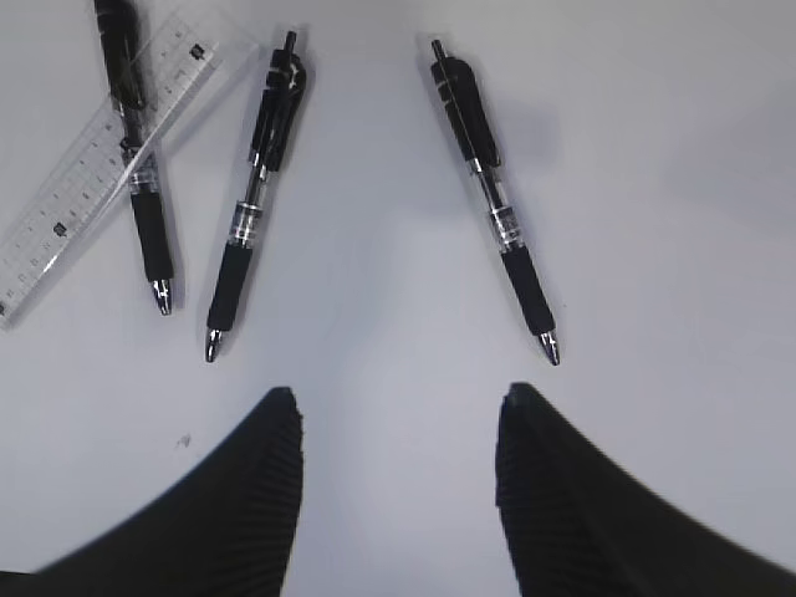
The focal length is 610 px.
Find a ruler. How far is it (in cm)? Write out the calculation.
Pixel: (178, 61)
Edge pixels: (74, 141), (126, 182)
Apparent span = √((126 - 74)² + (182 - 141)²) = 66 px
Real span ≈ 3.0 cm
Distance = focal length · real span / apparent span = 610 · 3.0 / 66 = 27.7 cm
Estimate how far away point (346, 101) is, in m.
0.27
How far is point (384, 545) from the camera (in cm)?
28.7
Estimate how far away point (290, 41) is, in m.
0.26
